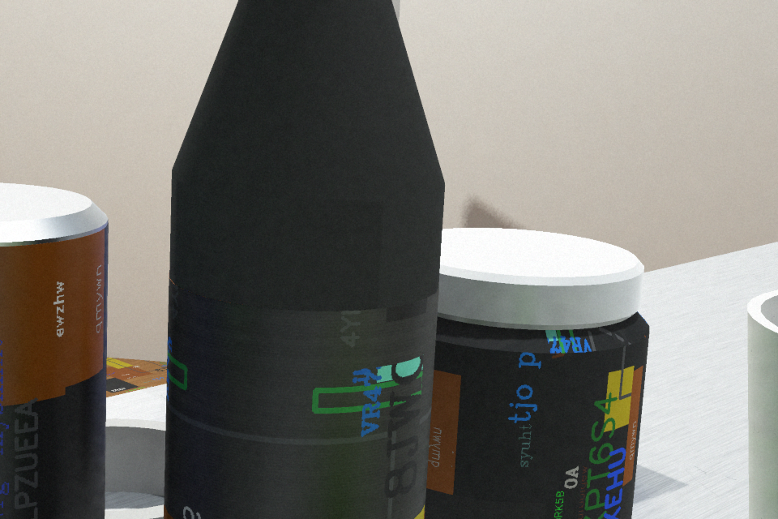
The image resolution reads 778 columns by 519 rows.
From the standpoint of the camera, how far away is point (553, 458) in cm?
37.7

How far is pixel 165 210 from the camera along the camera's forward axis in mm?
3347

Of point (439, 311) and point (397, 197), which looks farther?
point (439, 311)

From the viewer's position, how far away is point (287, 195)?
27.1cm

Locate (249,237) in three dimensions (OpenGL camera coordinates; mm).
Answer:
(-28, 4, -275)

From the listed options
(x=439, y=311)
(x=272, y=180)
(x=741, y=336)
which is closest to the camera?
(x=272, y=180)

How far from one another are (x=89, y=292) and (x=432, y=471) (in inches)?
4.42

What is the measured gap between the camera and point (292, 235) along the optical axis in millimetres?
273

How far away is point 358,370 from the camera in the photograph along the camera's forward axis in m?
0.282

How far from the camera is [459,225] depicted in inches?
129.49

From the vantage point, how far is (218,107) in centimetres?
28.2

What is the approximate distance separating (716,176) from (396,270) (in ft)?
9.955

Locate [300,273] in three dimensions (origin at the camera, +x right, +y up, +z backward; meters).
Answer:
(-0.018, -0.003, -0.274)

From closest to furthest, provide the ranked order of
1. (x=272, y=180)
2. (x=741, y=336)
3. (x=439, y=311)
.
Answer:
(x=272, y=180) → (x=439, y=311) → (x=741, y=336)

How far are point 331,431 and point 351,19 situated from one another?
8.5 centimetres

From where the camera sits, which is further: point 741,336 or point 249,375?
point 741,336

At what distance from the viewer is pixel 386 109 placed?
0.919 feet

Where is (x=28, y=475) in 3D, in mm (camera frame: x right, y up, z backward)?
(-86, -51, -325)

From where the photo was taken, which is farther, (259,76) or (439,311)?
(439,311)

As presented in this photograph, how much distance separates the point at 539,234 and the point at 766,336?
0.457ft

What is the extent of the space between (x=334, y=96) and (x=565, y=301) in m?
0.122

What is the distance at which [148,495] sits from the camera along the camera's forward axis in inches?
18.80

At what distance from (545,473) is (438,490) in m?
0.031
